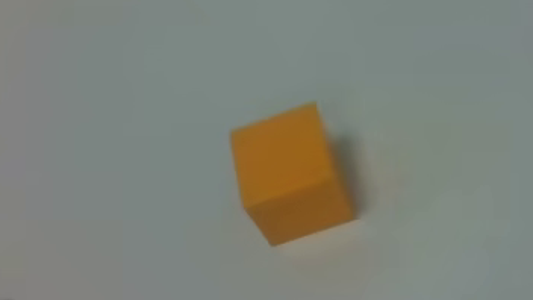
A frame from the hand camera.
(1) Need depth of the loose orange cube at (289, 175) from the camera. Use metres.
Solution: about 0.378 m
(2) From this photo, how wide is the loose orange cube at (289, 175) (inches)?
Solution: about 1.7 in
